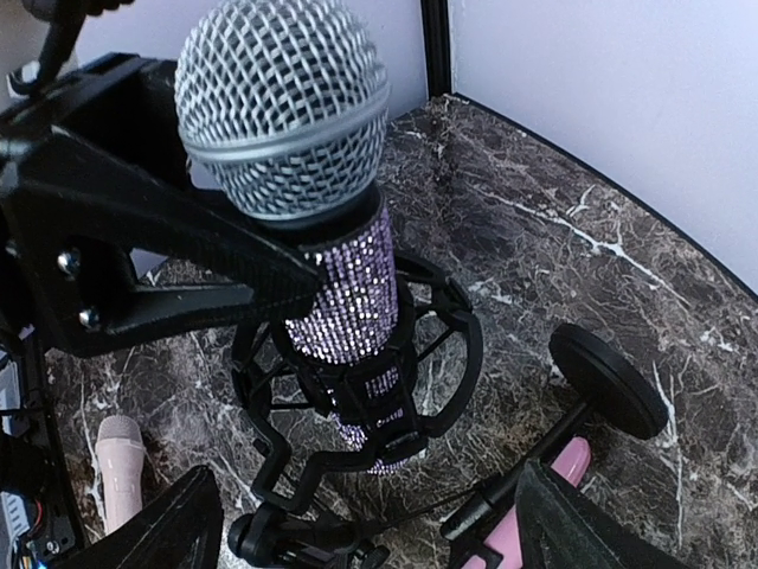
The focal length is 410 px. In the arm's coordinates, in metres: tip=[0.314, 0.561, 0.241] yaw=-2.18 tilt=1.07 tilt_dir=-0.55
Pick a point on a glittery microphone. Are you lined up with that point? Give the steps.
Glittery microphone: at (282, 85)
Spot straight below the gripper: (404, 524)
Gap right in the image ≈ -0.007 m
Gap up in the image ≈ 0.057 m
Image right, in the arm's axes = (cos(yaw), sin(yaw)) = (cos(-2.18), sin(-2.18)) = (-0.572, -0.820)
Image up, in the arm's axes = (-sin(yaw), cos(yaw)) = (0.820, -0.572)
Move = gap right × image right + gap up × image up = -0.007 × (-0.572, -0.820) + 0.057 × (0.820, -0.572) = (0.051, -0.027) m
Goal = tip + move = (0.314, 0.561) + (0.051, -0.027) = (0.365, 0.534) m
Length of the move = √(0.051² + (-0.027)²) = 0.058 m
Lined up (within 0.02 m)? 0.058 ≥ 0.02, so no
